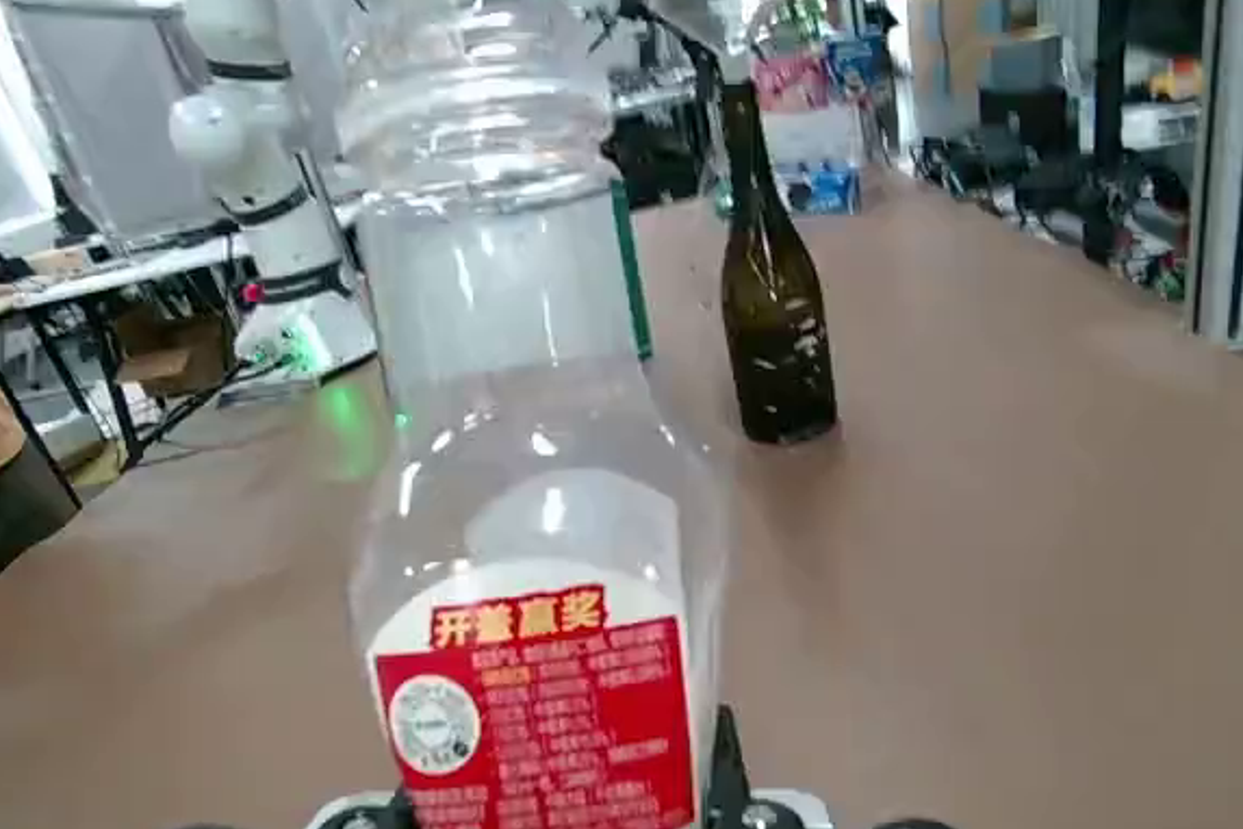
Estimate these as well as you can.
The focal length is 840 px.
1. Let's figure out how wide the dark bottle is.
71 mm
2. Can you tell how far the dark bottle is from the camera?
678 mm
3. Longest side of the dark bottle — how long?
289 mm
